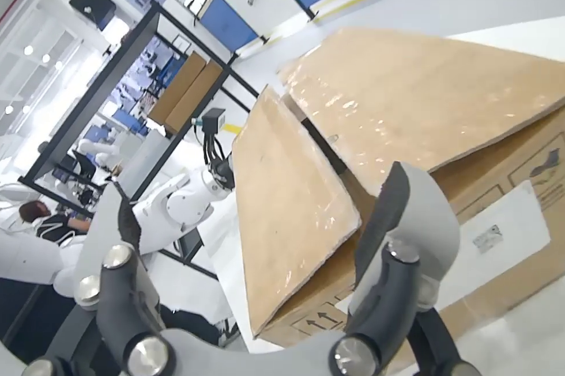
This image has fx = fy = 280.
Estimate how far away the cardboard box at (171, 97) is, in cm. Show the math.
Actual size ≈ 29.3 cm
Opposite edges: (155, 121), (200, 55)
Size in pixels = √((200 - 155)² + (121 - 55)²) = 80 px
Depth = focal length × actual size / size in pixels = 280 × 29.3 / 80 = 102.5 cm
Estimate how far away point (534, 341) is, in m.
0.194
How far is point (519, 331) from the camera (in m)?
0.204
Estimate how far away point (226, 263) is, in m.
0.556
